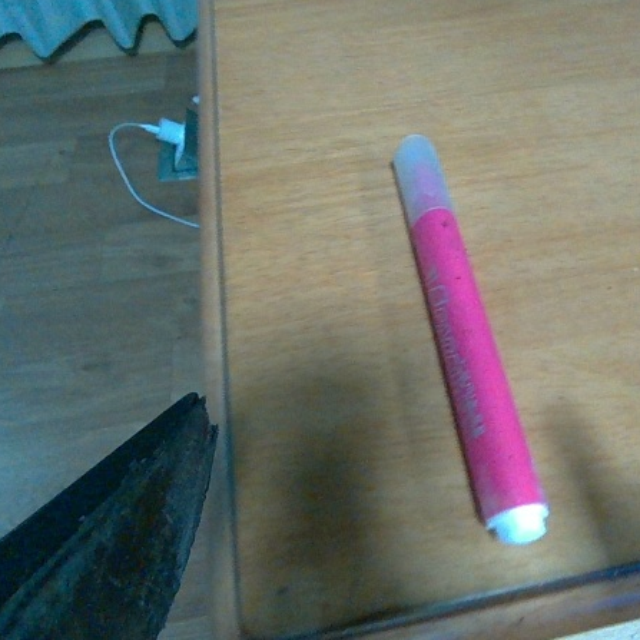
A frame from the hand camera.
Prompt: distance from camera to the marker located at (467, 340)?
Options: 0.323 m | 0.154 m | 0.074 m
Response: 0.154 m

Prompt: How much jaw opening does the marker located at (467, 340) require?
Response: 0.016 m.

